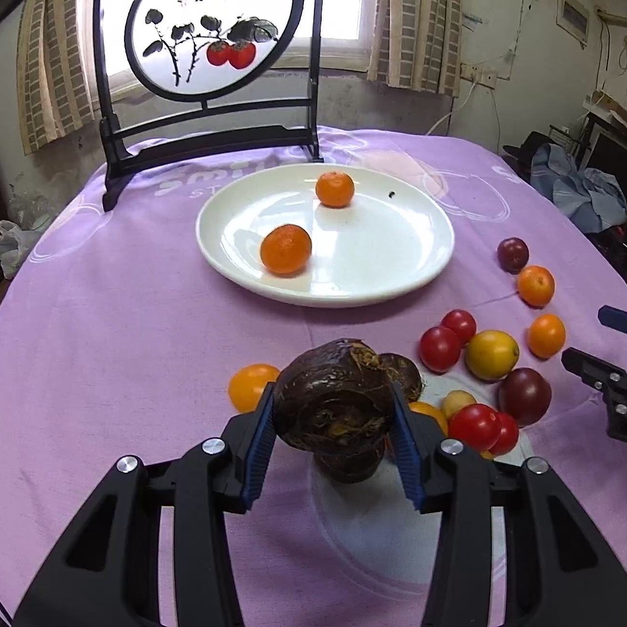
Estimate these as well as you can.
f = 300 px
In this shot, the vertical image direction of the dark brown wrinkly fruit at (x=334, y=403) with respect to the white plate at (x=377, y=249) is down.
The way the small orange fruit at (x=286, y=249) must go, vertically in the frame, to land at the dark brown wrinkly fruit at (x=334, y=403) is down.
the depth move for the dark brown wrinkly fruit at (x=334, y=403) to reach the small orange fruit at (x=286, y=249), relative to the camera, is farther
